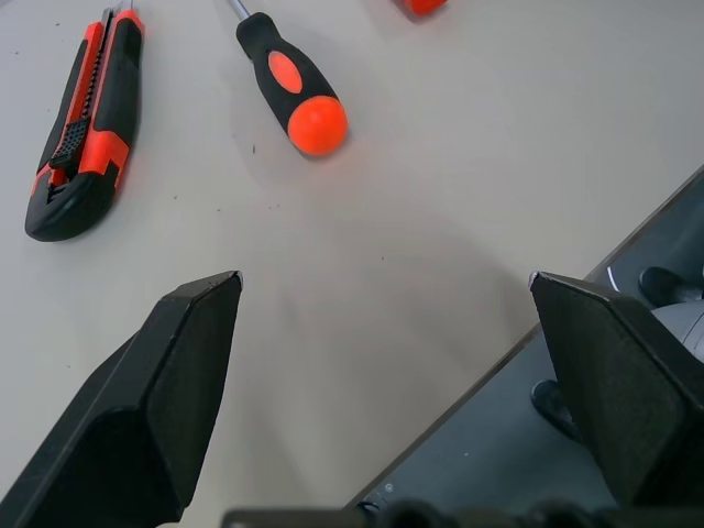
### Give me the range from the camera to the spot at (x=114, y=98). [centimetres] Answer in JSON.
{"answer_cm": 18.1}

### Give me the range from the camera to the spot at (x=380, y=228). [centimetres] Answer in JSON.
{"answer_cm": 13.8}

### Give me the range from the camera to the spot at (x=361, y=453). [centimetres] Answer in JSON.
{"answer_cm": 11.1}

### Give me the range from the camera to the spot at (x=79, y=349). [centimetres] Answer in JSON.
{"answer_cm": 14.1}

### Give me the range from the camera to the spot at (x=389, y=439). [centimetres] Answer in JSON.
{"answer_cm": 11.2}

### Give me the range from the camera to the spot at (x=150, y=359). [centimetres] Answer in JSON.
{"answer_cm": 6.3}

